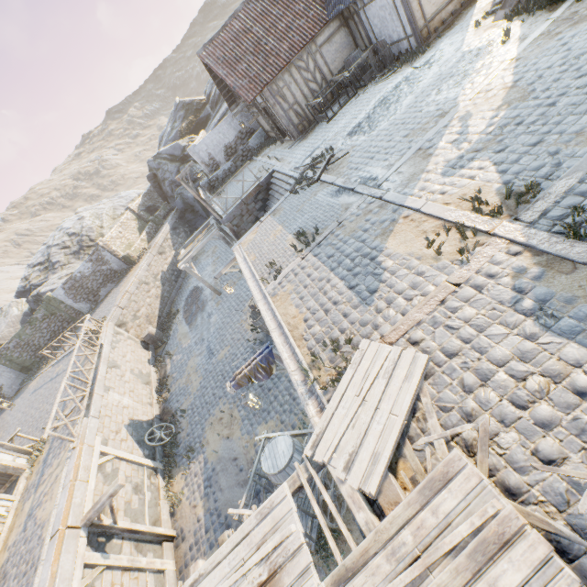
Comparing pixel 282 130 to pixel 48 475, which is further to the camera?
pixel 282 130

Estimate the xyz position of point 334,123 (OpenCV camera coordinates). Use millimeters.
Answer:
(1931, -8048, 13883)

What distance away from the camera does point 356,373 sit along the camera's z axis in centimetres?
476

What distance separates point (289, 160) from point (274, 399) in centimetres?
1151

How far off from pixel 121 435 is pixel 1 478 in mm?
5484

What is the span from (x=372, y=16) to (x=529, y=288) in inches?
599

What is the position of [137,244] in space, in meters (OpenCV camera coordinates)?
(-14.12, -4.43, 26.50)

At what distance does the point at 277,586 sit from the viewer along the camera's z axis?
138 inches

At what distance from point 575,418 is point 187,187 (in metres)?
16.0

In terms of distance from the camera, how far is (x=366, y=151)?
9.80m

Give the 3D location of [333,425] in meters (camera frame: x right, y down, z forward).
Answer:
(0.60, 1.97, 4.39)

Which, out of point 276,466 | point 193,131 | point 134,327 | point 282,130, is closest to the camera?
point 276,466

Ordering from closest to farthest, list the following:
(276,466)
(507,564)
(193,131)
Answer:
1. (507,564)
2. (276,466)
3. (193,131)

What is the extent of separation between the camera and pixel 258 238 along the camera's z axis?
37.1 ft

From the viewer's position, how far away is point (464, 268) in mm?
4797

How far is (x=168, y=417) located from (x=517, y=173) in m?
15.3

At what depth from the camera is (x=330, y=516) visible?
274 inches

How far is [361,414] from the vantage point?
4207 millimetres

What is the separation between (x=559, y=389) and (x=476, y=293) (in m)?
1.63

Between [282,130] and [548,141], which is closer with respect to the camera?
[548,141]

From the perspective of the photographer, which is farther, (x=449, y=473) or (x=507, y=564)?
(x=449, y=473)

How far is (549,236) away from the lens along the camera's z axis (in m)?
4.18

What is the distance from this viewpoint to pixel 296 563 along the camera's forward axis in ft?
11.5
